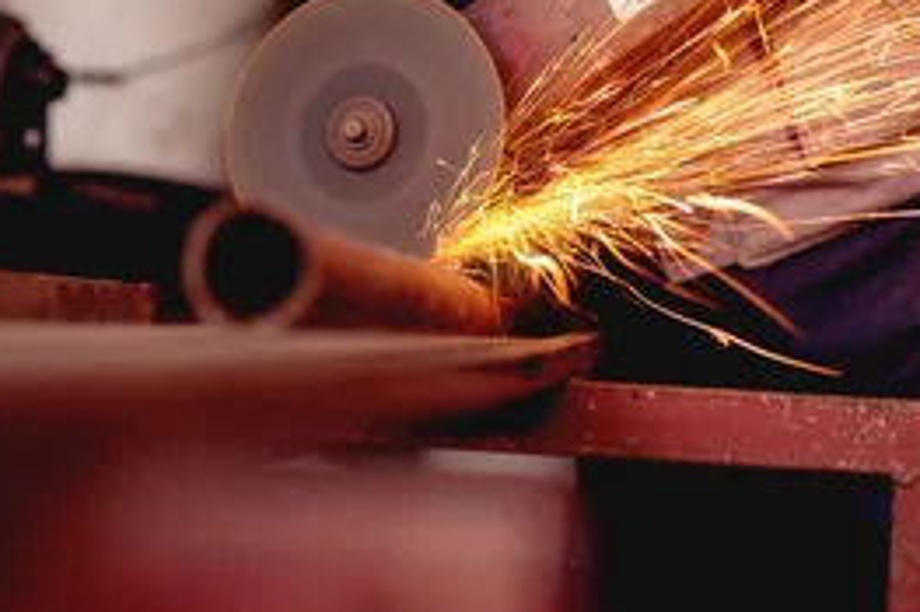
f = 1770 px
1. Taking depth into account, what's the distance between the white bucket at (145,40) and the grinder cutting disc at (365,117)?
a. 0.61 meters
b. 1.95 meters
c. 1.09 meters
c
2. Let me know the depth of the white bucket at (145,40).
a. 1.12 meters
b. 2.24 meters
b
